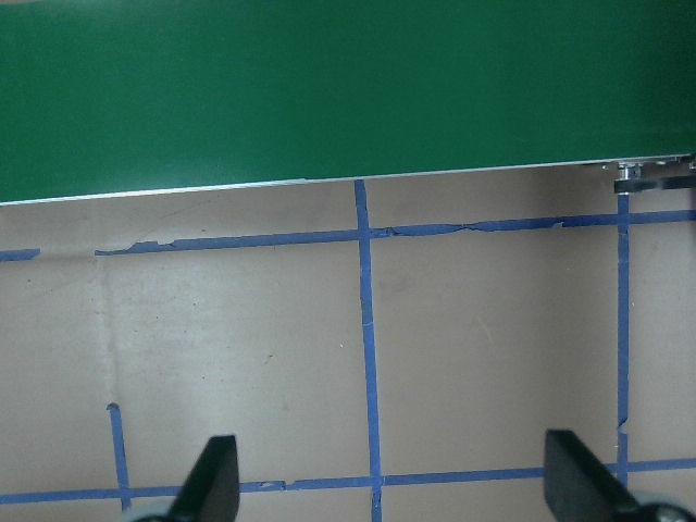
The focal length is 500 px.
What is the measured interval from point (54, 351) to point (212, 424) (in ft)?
0.538

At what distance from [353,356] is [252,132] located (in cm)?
22.4

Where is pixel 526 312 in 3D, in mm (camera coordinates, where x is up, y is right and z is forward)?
(-51, 161, 469)

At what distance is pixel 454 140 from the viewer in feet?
1.252

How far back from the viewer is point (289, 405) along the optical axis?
480mm

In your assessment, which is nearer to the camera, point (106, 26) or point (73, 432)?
point (106, 26)

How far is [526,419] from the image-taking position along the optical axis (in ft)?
1.575

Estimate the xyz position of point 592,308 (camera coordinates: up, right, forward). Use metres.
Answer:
(-0.047, 0.222, 0.468)

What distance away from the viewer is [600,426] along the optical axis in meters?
0.480

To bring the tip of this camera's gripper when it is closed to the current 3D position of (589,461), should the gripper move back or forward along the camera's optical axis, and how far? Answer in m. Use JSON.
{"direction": "back", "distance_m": 0.035}

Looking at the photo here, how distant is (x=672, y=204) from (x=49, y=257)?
576 millimetres

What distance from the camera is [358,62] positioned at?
37.7 cm

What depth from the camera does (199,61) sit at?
1.238ft

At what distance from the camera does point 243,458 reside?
1.592 feet

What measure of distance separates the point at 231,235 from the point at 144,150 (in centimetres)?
11.1

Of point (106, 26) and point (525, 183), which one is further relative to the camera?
point (525, 183)

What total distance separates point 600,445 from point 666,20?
375 millimetres

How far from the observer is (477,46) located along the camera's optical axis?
1.231ft

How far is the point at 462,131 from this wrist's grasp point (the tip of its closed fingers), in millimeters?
280

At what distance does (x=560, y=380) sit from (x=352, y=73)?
336 millimetres

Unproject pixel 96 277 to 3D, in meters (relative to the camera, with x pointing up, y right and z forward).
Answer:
(-0.019, -0.240, 0.467)

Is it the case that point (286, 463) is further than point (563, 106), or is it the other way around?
point (286, 463)

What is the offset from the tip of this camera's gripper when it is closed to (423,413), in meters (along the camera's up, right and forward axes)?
(-0.089, 0.055, 0.320)

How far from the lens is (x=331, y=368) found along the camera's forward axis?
47.6 centimetres

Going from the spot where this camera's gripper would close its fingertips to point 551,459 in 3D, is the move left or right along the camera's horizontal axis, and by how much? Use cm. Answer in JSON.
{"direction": "right", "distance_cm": 4.4}
